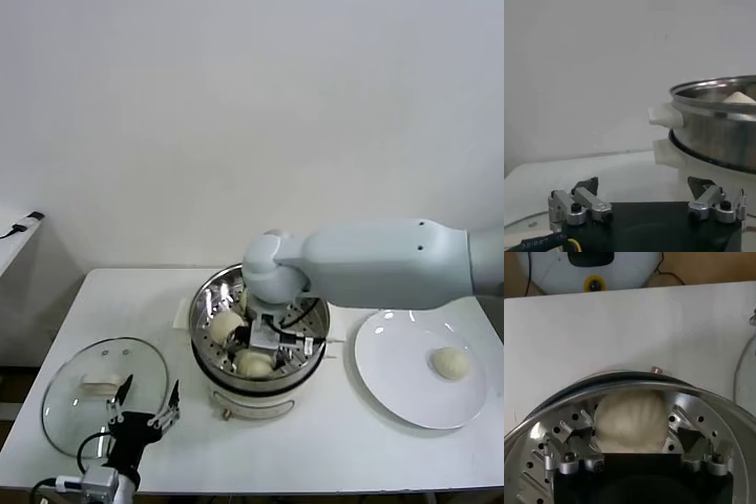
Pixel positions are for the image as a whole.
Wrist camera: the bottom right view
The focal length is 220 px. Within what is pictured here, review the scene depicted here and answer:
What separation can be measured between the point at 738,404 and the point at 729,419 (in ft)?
0.650

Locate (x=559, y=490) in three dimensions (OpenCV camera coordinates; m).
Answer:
(-0.041, 0.065, 0.129)

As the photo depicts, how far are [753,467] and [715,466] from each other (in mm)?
137

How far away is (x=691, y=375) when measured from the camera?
40.2cm

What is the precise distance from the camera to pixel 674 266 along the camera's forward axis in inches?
40.86

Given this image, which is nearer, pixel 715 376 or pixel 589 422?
pixel 589 422

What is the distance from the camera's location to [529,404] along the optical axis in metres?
0.359

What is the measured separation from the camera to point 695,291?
39.3cm

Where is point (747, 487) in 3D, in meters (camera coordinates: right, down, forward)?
(0.139, 0.130, 0.266)

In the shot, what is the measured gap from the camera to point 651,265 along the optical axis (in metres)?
0.857

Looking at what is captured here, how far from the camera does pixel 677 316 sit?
39.0 centimetres

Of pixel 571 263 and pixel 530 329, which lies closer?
pixel 530 329

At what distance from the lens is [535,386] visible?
359 mm

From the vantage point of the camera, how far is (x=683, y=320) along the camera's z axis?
1.285 feet

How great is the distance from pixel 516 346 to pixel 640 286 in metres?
0.642

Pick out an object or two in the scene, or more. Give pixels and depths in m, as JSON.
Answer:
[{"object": "perforated tray", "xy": [718, 431], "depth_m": 0.265}, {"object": "cream-white baozi", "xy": [629, 421], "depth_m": 0.204}]

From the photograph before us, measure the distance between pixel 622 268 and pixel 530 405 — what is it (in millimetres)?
675
